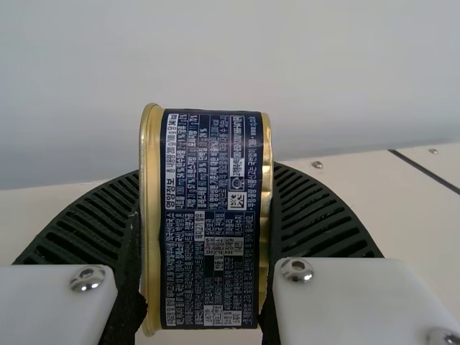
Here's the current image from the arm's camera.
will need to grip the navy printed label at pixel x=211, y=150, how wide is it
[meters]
0.035 meters
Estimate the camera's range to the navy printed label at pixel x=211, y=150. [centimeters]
9.9 centimeters
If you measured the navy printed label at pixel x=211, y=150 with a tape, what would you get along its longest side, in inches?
3.2 inches
